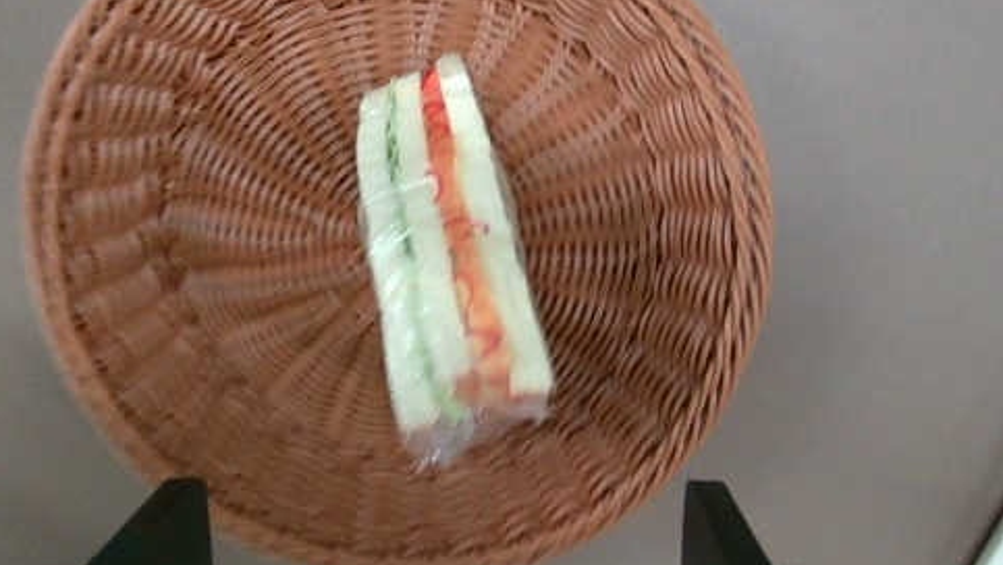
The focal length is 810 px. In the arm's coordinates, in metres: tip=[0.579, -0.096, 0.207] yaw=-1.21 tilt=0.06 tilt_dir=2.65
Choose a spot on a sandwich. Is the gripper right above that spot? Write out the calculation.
Sandwich: pixel (447, 266)
Spot straight below the gripper: (484, 346)
Gap right in the picture ≈ -0.013 m
Gap up in the picture ≈ 0.020 m
Picture right, in the arm's axes = (cos(yaw), sin(yaw)) = (cos(-1.21), sin(-1.21)) = (0.353, -0.936)
Picture up, in the arm's axes = (-sin(yaw), cos(yaw)) = (0.936, 0.353)
Move = gap right × picture right + gap up × picture up = -0.013 × (0.353, -0.936) + 0.020 × (0.936, 0.353) = (0.014, 0.019) m
New position = tip + move = (0.579, -0.096) + (0.014, 0.019) = (0.593, -0.077) m
Distance to move = √(0.014² + 0.019²) = 0.024 m
Lined up (within 0.02 m)? 0.024 ≥ 0.02, so no
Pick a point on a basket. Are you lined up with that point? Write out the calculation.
Basket: pixel (115, 142)
Spot straight below the gripper: (484, 346)
Gap right in the picture ≈ -0.156 m
Gap up in the picture ≈ 0.057 m
Picture right, in the arm's axes = (cos(yaw), sin(yaw)) = (cos(-1.21), sin(-1.21)) = (0.353, -0.936)
Picture up, in the arm's axes = (-sin(yaw), cos(yaw)) = (0.936, 0.353)
Move = gap right × picture right + gap up × picture up = -0.156 × (0.353, -0.936) + 0.057 × (0.936, 0.353) = (-0.002, 0.166) m
New position = tip + move = (0.579, -0.096) + (-0.002, 0.166) = (0.577, 0.070) m
Distance to move = √((-0.002)² + 0.166²) = 0.166 m
Lined up (within 0.02 m)? 0.166 ≥ 0.02, so no
